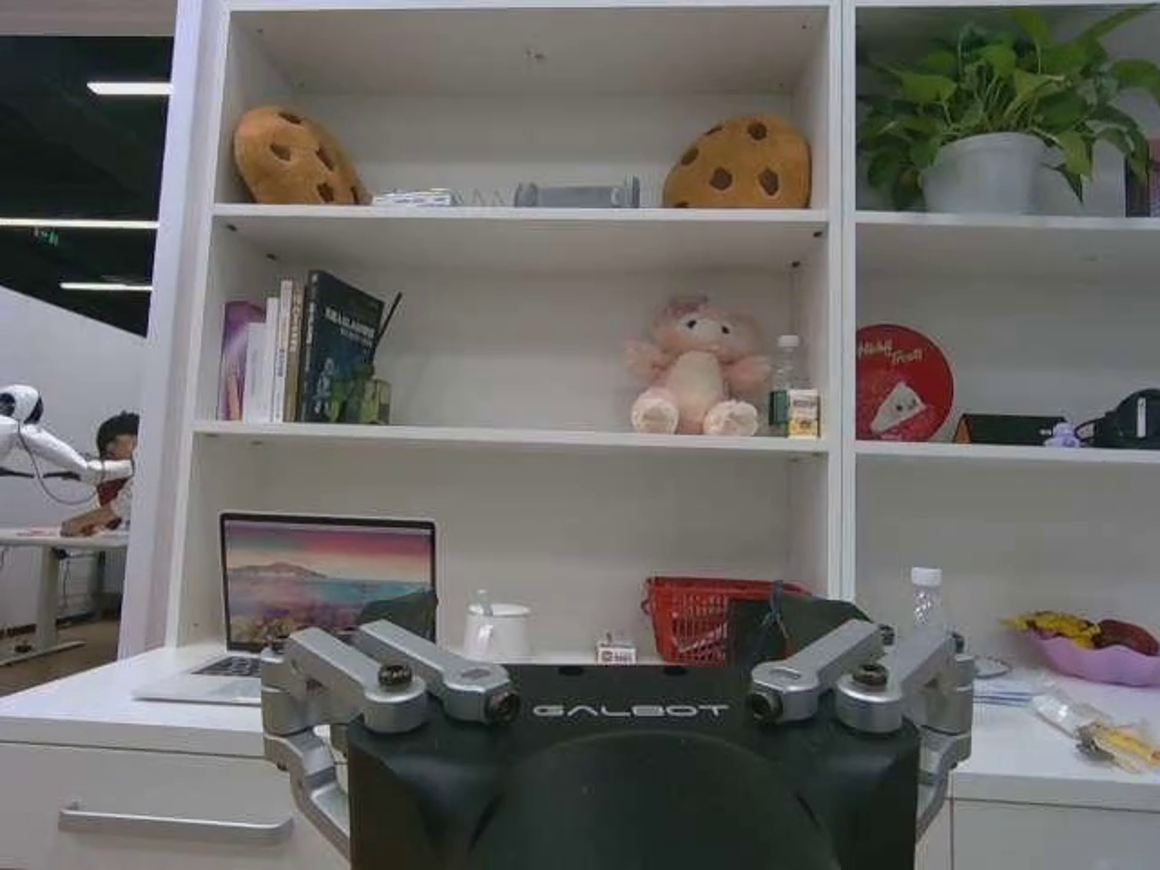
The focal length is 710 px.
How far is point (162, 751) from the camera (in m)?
0.714
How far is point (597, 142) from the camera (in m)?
1.345
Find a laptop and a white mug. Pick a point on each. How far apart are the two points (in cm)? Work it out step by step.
Laptop: at (332, 575), depth: about 96.8 cm
White mug: at (493, 635), depth: about 90.8 cm
Offset across the image: about 23.6 cm
Depth offset = 96.8 - 90.8 = 6.0 cm
Straight-line distance = sqrt(offset across the image^2 + depth offset^2) = sqrt(23.6^2 + 6.0^2) = 24.4 cm
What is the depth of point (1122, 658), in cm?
102.0
